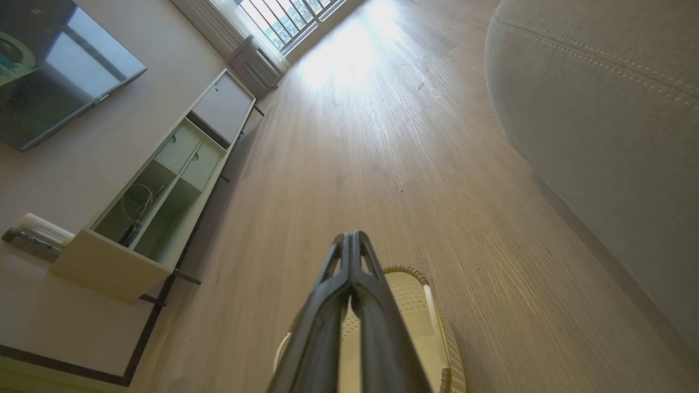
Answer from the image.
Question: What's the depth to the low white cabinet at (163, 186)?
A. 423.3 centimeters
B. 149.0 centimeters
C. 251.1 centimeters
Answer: B

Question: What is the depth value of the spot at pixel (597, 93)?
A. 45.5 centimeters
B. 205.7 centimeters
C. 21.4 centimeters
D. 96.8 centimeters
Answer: C

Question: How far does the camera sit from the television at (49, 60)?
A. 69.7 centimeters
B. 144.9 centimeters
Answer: B

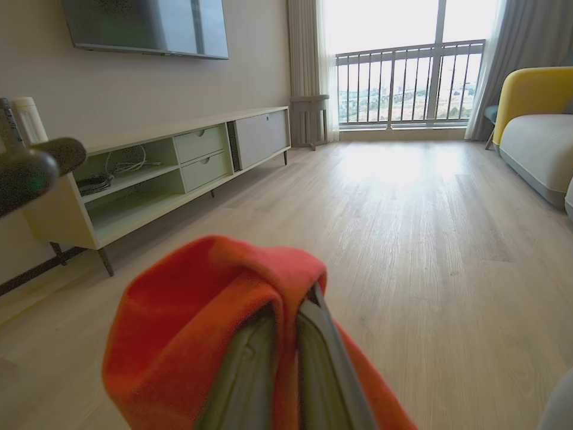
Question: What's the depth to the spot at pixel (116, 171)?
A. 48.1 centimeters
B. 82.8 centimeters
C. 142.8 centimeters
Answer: C

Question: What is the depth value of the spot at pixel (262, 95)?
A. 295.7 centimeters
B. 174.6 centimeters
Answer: A

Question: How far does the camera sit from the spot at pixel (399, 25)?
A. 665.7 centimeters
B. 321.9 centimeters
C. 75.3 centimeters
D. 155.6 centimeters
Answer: B

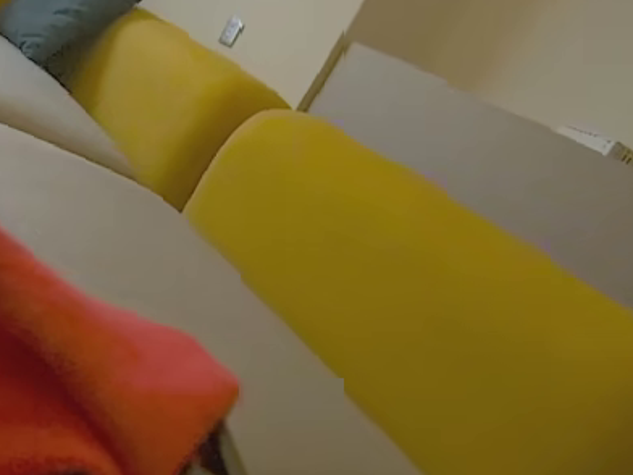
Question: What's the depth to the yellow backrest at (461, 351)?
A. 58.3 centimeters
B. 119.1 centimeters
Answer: B

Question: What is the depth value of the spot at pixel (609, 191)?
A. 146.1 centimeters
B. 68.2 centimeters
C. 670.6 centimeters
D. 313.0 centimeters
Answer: A

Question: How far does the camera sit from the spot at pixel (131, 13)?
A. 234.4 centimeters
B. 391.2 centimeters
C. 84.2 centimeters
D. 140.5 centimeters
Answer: A

